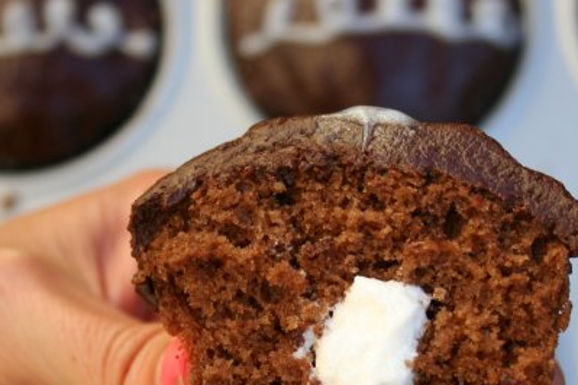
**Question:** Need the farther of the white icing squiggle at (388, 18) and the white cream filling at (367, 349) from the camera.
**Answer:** My answer is the white icing squiggle.

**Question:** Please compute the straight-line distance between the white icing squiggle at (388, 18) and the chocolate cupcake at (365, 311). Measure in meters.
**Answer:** Looks like 0.122 m.

